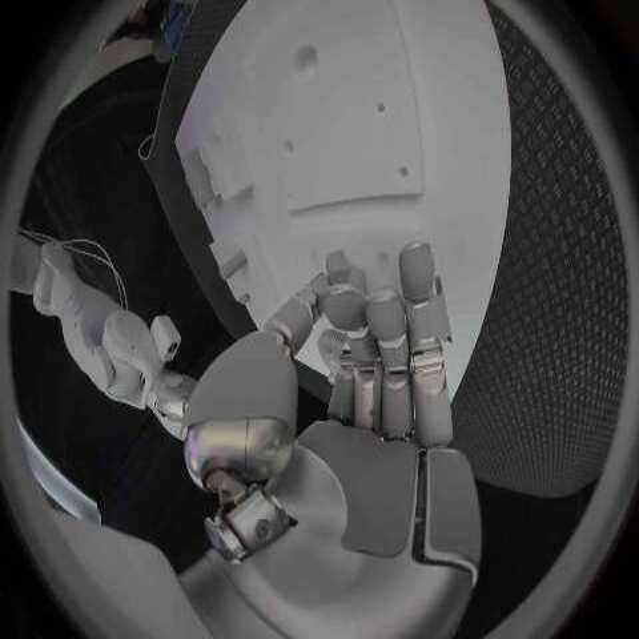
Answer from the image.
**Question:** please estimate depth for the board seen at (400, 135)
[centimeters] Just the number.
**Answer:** 7.3

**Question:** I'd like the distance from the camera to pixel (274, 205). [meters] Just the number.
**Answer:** 0.157

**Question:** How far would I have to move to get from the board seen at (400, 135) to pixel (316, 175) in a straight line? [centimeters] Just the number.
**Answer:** 6.1

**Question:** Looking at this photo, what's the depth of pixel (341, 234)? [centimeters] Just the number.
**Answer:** 13.0

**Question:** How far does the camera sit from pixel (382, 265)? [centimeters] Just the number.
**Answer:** 12.4

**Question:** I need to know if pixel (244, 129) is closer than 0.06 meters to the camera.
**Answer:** no

